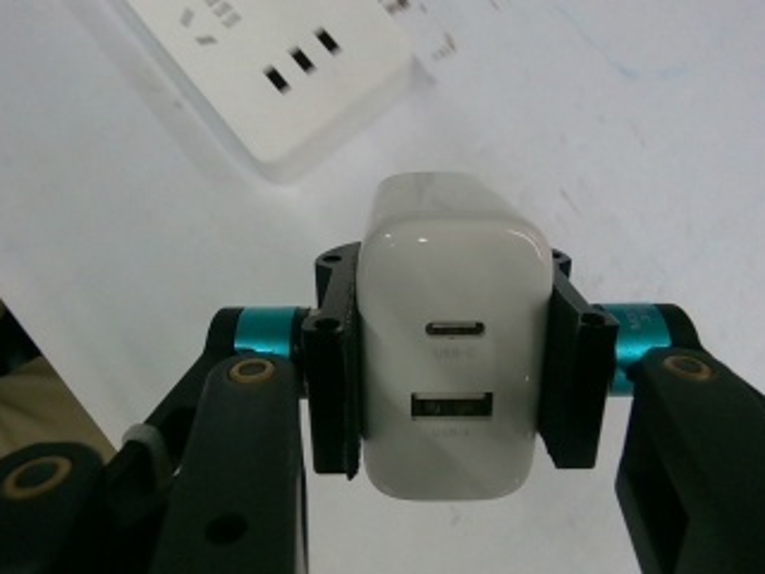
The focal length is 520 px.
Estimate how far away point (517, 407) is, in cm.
9.5
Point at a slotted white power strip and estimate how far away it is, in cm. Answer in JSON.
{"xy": [292, 65], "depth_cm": 22.4}
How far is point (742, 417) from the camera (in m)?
0.063
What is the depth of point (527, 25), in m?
0.259
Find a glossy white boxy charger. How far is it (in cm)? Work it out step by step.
Position in the image: (455, 257)
Opposite edges: (362, 336), (543, 336)
Apparent span = 543 - 362 = 181 px
True span ≈ 3.2 cm
Depth = focal length × true span / apparent span = 520 × 3.2 / 181 = 9.2 cm
